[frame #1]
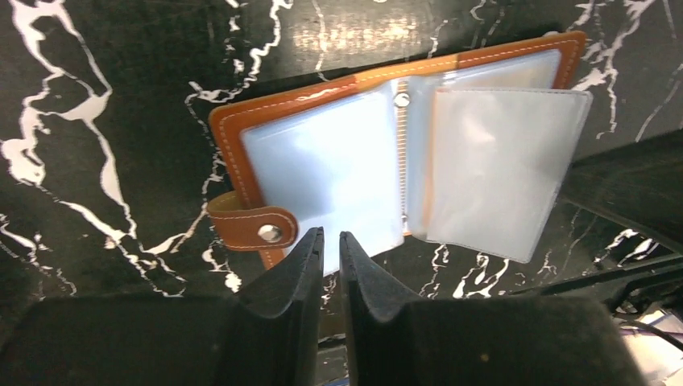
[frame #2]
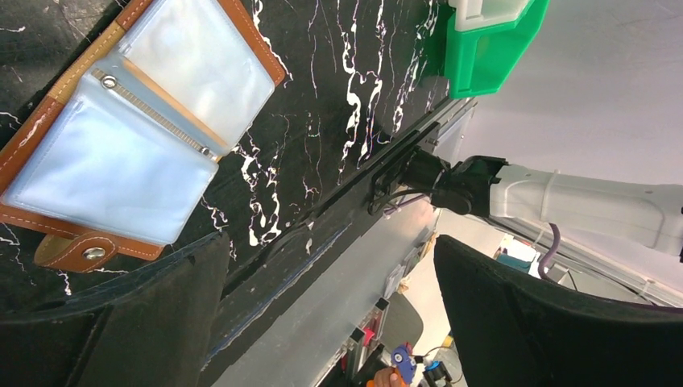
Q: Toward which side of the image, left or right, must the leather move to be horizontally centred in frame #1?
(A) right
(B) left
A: (A)
